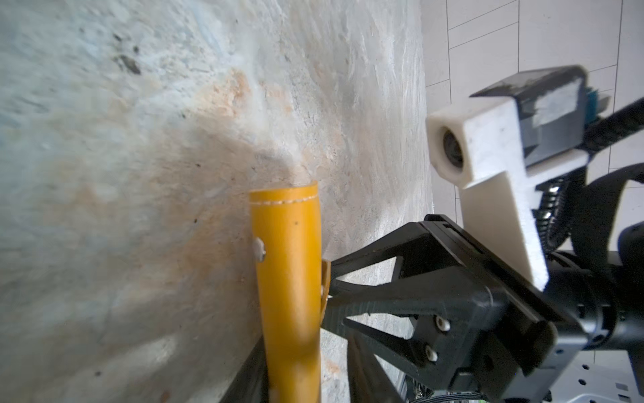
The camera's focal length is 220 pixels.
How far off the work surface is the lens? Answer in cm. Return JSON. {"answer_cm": 9.2}
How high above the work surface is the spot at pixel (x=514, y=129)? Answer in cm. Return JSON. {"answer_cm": 10.4}
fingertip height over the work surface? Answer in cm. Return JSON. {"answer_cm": 3.4}
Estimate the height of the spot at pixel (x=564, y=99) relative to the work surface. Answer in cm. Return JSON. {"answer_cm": 11.7}
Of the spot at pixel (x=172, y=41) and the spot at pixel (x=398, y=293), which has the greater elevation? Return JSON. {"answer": "spot at pixel (x=398, y=293)"}
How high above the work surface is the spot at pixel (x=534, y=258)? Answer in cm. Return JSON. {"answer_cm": 11.3}
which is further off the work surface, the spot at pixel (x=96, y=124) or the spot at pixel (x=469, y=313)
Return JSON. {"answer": "spot at pixel (x=469, y=313)"}
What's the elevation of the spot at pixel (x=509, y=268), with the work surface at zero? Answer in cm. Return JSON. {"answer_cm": 10.4}
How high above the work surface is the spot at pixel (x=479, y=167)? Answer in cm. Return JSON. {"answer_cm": 9.3}
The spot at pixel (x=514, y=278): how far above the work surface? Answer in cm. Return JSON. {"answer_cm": 10.6}
